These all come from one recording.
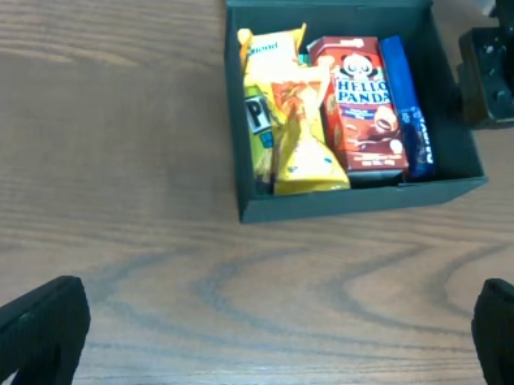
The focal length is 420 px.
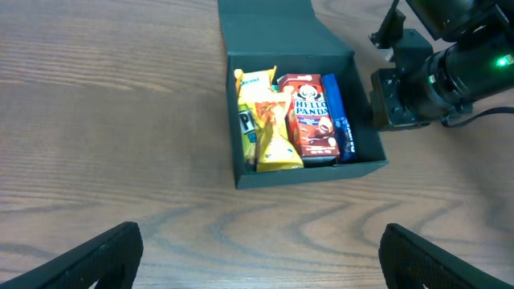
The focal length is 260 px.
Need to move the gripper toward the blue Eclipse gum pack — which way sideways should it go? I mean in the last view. right
